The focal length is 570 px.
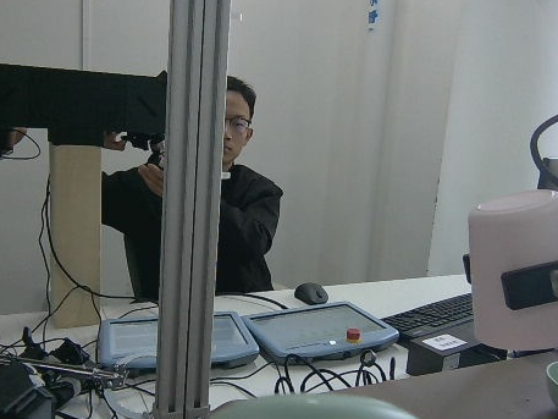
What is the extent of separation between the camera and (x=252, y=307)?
1373 millimetres

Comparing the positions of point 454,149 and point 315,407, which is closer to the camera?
point 315,407

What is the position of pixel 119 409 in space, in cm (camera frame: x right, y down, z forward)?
(-25.5, 32.0, 89.8)

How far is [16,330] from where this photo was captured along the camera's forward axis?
3.841ft

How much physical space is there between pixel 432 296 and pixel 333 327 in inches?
17.62

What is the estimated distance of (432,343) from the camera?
110.4 centimetres

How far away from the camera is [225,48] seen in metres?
0.622

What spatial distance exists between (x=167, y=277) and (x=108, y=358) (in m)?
0.454

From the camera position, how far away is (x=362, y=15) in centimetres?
269.0

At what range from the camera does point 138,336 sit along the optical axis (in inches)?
44.65

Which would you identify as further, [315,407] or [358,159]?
[358,159]

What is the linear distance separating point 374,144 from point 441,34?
1.876 ft

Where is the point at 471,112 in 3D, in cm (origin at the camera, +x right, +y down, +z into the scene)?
(82.6, -41.3, 245.7)

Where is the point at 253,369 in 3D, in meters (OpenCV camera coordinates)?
(-0.048, 0.300, 1.063)

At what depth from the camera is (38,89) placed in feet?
3.610

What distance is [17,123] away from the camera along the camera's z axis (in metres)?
1.097

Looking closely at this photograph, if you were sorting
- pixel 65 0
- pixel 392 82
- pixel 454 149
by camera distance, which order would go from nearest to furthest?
pixel 65 0 → pixel 454 149 → pixel 392 82

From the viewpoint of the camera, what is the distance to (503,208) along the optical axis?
0.340 metres

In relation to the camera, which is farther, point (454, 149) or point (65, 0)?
point (454, 149)

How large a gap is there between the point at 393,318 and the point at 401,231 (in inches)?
50.90

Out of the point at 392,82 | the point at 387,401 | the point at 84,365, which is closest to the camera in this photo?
the point at 387,401

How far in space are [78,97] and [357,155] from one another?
1.827 meters

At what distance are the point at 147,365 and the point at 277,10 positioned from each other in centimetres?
204.2
